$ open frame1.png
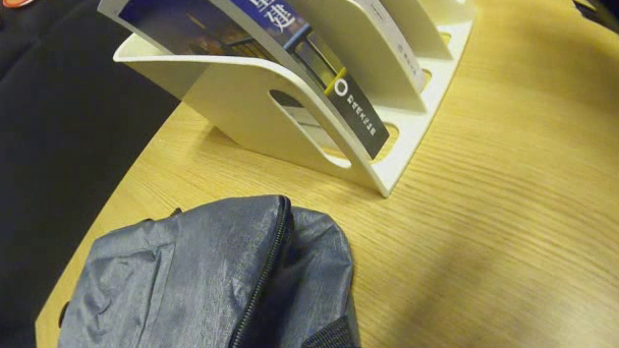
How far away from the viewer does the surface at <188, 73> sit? 21.5 centimetres
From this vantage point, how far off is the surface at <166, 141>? 53.2 centimetres
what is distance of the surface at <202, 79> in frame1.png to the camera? 21.5 centimetres
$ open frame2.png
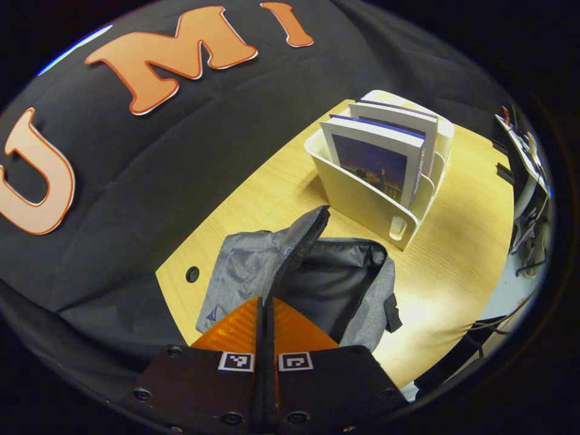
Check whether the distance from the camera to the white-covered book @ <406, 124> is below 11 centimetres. no
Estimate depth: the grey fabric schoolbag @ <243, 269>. 40.3 centimetres
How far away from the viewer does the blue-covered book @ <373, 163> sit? 26.6 centimetres
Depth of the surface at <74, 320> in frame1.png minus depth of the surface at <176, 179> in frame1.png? -14.5 centimetres
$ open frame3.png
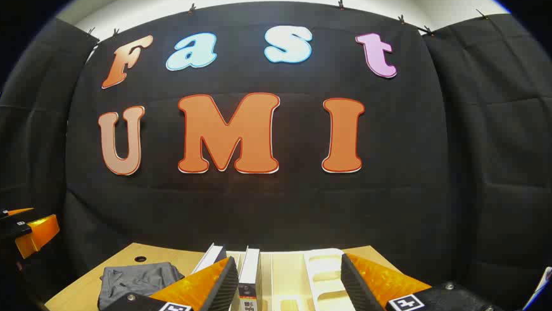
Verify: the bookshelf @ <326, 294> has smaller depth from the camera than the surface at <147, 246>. yes
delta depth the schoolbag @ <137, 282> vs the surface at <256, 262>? 6.0 centimetres
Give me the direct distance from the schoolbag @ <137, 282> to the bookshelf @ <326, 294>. 54.5 centimetres
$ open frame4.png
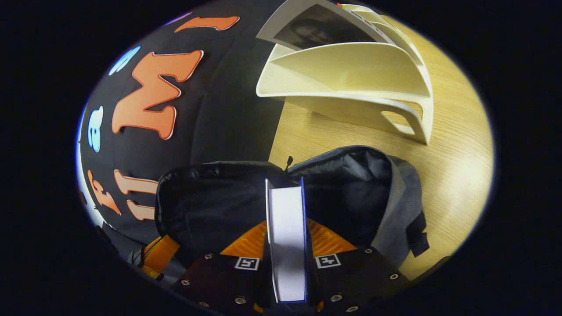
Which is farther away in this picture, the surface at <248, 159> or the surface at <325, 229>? the surface at <248, 159>
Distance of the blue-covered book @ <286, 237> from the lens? 10.6 centimetres
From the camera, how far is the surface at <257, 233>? 11.1 centimetres
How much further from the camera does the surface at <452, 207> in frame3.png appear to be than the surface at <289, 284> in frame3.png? 24.6 centimetres
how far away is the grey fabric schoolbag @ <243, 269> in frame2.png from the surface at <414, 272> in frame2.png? 36.4 centimetres
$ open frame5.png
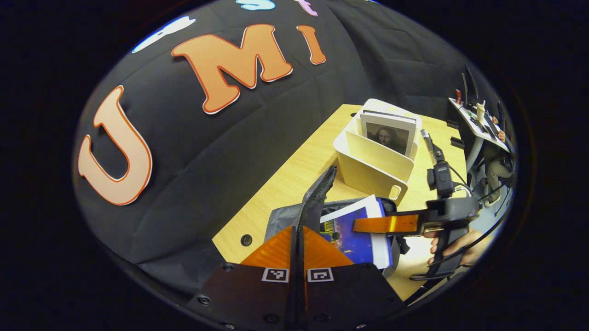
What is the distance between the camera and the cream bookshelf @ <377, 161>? 41.6 centimetres
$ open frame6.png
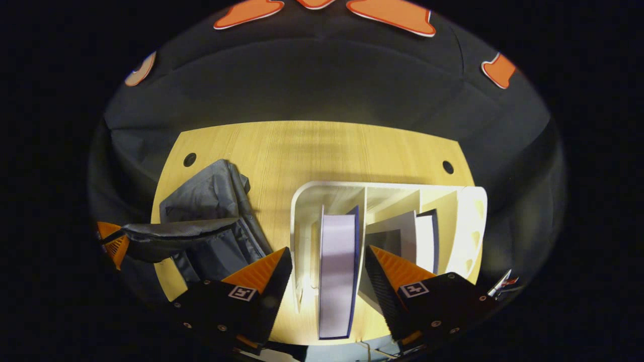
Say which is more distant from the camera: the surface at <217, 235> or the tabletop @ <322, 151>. the tabletop @ <322, 151>
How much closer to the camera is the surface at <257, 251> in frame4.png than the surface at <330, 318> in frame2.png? 23.2 centimetres
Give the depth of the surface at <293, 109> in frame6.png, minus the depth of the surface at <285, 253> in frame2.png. 23.8 centimetres
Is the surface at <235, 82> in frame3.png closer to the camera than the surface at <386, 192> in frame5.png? no
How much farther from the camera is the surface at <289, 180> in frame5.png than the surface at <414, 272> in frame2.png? 28.5 centimetres
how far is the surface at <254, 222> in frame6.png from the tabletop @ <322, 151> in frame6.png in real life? 26.4 centimetres
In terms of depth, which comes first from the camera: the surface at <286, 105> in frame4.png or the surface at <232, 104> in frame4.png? the surface at <232, 104> in frame4.png
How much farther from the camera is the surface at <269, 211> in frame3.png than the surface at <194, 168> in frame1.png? 28.0 centimetres
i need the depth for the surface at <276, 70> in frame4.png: 20.1 centimetres
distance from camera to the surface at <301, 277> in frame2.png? 37.8 centimetres
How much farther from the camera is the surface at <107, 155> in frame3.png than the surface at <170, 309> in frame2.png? 19.0 centimetres
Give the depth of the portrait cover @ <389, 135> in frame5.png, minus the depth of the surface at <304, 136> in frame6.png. -9.1 centimetres
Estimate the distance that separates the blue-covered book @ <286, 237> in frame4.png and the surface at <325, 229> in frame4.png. 3.7 centimetres
